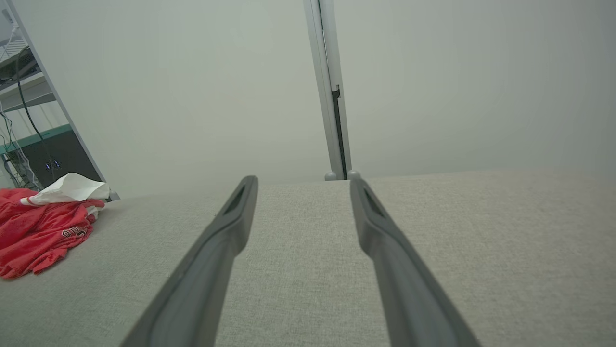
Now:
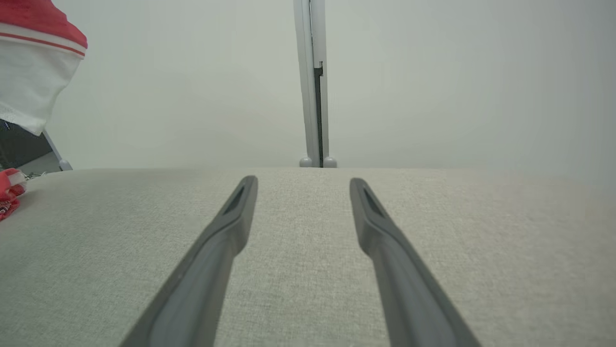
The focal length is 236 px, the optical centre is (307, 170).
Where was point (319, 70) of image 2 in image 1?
[336, 92]
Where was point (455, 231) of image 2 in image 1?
[472, 225]
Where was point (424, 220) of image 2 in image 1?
[444, 218]
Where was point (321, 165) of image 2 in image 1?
[345, 177]
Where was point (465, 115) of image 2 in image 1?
[479, 120]
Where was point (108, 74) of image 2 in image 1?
[152, 113]
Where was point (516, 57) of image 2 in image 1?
[521, 62]
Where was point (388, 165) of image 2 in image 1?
[409, 173]
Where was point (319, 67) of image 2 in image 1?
[336, 90]
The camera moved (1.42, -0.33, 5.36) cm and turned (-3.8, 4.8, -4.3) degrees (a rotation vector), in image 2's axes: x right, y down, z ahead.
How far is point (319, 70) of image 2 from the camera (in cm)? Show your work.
In image 1: (336, 92)
Lens distortion: small
Without the rotation = (336, 92) rotated by (3.8, -4.8, 4.3) degrees = (323, 77)
Disparity in y = 77 - 70 = 7 px, too small to triangulate
Estimated depth ≈ 58.1 cm
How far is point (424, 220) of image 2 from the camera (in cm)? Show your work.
In image 1: (444, 218)
Lens distortion: small
Without the rotation = (444, 218) rotated by (3.8, -4.8, 4.3) degrees = (414, 209)
Disparity in y = 209 - 220 = -11 px
Pixels from centre = 209 - 170 = 39 px
Depth = (focal length · move down - pixels from centre · move ahead) / disparity = (236 · (-0.33) - 39 · 5.36) / (-11) = (-77.88 - 209.04) / (-11) = -286.92 / (-11) = 26.1 cm
